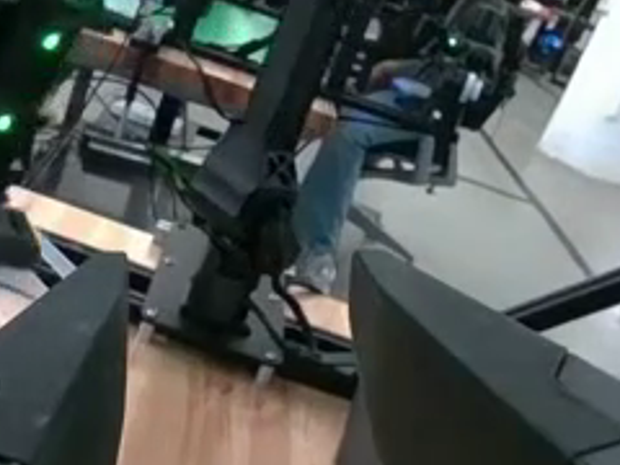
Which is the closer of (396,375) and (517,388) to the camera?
(517,388)

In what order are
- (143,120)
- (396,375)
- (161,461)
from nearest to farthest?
(396,375) < (161,461) < (143,120)

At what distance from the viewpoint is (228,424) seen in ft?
2.142

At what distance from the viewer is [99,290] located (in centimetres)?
8.9

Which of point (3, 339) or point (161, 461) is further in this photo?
point (161, 461)

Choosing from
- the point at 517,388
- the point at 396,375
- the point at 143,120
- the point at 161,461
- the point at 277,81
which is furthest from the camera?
the point at 143,120

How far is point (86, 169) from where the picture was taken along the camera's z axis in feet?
8.748

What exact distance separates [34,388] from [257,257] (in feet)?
2.088

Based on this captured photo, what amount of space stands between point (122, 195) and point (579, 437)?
105.44 inches

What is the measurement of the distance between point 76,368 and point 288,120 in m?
0.612

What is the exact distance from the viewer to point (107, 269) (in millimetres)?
97

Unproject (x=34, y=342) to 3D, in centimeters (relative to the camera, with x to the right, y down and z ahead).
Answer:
(-2.5, 1.0, 7.5)

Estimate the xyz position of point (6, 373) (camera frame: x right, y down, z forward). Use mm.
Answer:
(-26, 12, 69)

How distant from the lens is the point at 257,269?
71.2 centimetres

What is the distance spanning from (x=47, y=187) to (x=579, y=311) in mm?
2081

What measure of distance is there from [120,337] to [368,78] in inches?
80.38

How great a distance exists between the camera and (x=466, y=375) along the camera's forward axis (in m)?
0.079

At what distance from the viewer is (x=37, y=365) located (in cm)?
7.1

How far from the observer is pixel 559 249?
163.43 inches

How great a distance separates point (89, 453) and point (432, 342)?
0.034 metres

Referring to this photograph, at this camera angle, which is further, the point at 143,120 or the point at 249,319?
the point at 143,120

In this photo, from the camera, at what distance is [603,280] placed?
72.8 centimetres

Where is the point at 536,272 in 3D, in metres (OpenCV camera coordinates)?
(0.929, 0.157, 3.753)
